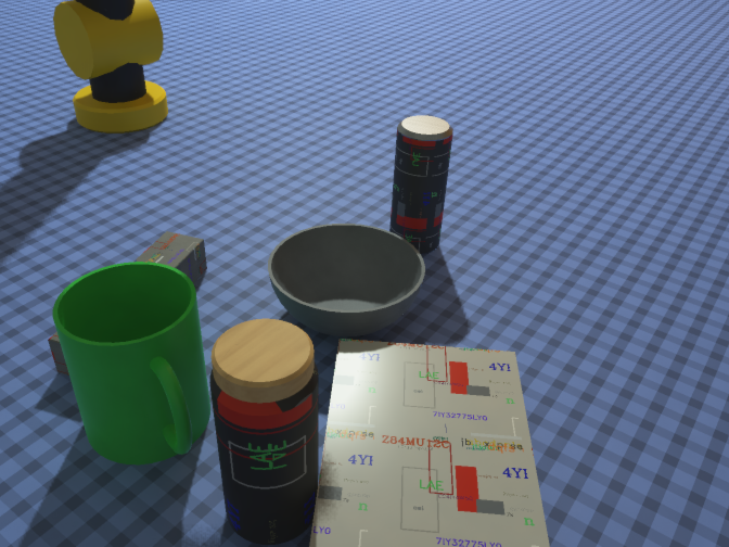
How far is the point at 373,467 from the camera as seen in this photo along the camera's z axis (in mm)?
436

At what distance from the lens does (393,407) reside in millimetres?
480

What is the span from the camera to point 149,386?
43.2 cm

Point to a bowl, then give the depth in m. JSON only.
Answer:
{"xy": [346, 278], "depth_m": 0.647}

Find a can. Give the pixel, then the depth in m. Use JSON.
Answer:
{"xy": [420, 180], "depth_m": 0.646}

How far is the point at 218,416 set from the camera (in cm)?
36.7

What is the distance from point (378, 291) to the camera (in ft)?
2.083

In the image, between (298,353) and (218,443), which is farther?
(218,443)

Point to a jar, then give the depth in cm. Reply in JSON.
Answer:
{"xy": [266, 429], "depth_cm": 35.7}

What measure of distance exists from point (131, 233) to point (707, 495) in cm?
57.4

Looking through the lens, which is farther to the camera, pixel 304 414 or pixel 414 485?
pixel 414 485

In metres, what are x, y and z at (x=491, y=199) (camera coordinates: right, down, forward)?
(0.151, -0.088, 0.807)

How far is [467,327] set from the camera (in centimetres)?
60.9

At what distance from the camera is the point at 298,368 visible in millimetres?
353

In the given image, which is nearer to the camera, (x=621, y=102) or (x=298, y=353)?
(x=298, y=353)

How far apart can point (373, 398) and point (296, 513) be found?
106mm

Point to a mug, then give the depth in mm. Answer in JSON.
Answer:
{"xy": [136, 367], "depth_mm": 419}

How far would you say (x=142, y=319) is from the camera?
506 mm

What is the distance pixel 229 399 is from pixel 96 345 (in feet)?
0.351

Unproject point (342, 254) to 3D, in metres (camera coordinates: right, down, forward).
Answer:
(-0.021, -0.018, 0.649)

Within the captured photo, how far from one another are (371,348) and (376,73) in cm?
74.8
